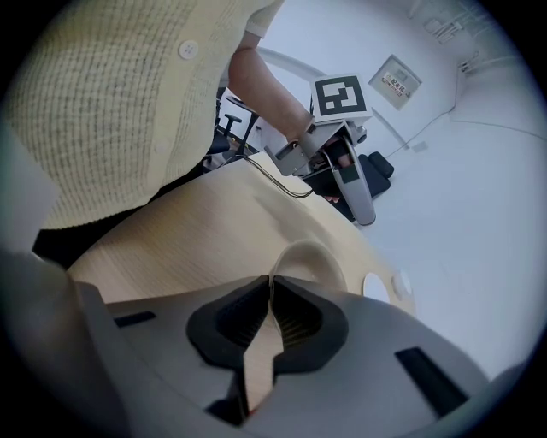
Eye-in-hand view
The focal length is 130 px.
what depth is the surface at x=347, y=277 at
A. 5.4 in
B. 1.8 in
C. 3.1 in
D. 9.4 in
D. 9.4 in
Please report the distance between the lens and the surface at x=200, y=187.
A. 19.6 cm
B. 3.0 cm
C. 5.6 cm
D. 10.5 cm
A. 19.6 cm
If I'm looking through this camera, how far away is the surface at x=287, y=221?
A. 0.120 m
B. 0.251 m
B. 0.251 m
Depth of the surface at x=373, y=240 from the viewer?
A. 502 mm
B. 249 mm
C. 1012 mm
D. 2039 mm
C. 1012 mm
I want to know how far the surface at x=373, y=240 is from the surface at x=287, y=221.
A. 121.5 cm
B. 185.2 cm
A. 121.5 cm
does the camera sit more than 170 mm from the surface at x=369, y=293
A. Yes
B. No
A. Yes
